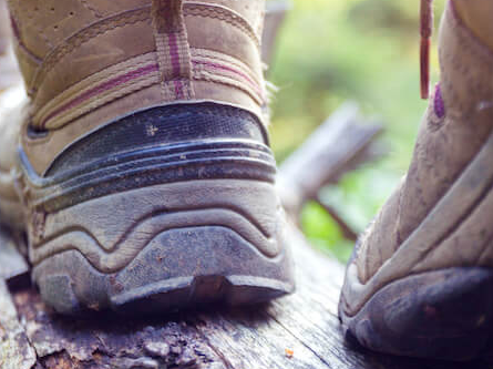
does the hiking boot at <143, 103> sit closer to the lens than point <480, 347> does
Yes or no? No.
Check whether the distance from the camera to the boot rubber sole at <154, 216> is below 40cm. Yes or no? Yes.
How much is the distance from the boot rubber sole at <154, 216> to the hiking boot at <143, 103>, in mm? 39
